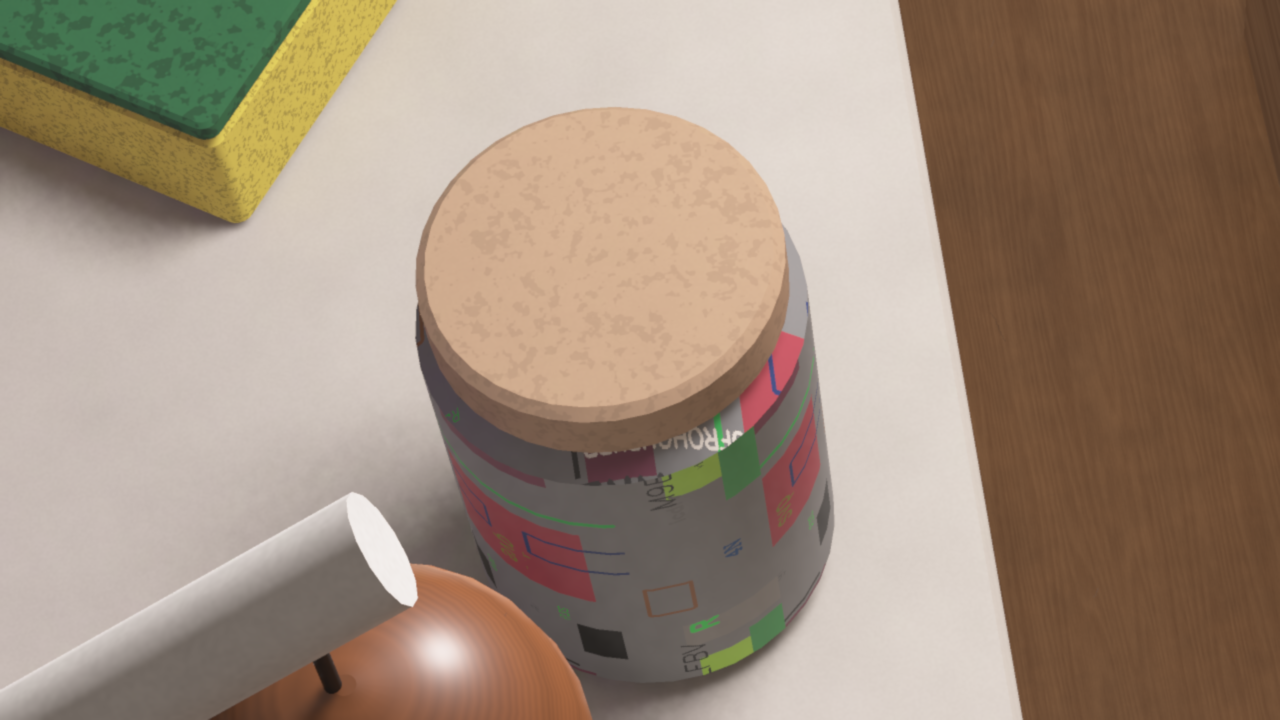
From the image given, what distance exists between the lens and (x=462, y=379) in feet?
2.062

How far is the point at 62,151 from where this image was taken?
0.792m

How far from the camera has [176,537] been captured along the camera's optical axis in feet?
2.429

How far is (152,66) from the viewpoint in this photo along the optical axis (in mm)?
755

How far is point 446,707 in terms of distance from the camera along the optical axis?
0.303m

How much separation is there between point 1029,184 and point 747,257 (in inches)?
50.30

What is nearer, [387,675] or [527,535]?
[387,675]

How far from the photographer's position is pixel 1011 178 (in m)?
1.896

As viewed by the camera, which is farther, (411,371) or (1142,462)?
(1142,462)

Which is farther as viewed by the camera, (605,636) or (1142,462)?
(1142,462)

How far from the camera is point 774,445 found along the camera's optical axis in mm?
651

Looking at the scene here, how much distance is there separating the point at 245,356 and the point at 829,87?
0.142 m

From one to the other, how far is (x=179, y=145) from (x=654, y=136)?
0.492ft

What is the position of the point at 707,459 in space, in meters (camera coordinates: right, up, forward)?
(0.012, -0.018, 0.635)

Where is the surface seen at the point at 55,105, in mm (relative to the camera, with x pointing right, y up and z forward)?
(-129, 56, 773)

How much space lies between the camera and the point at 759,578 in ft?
2.241

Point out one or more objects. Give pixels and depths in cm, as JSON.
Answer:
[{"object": "jar", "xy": [628, 390], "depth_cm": 62.1}]

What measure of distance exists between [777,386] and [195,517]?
0.524 ft
